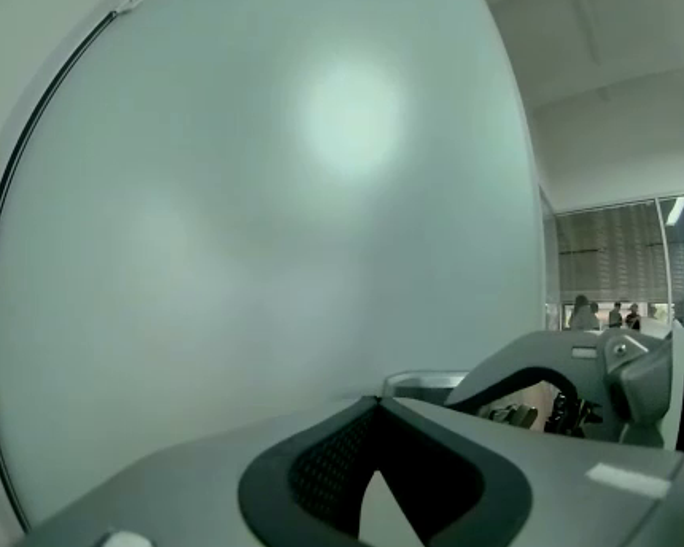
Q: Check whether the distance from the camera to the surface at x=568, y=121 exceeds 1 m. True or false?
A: true
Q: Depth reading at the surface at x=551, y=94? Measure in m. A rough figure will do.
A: 1.7
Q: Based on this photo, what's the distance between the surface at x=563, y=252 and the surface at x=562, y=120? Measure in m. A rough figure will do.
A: 1.6
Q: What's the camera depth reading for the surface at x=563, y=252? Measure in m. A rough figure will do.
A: 2.2
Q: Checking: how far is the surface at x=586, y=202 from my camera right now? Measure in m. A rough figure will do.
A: 1.8
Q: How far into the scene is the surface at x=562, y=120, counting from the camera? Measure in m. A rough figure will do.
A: 1.7
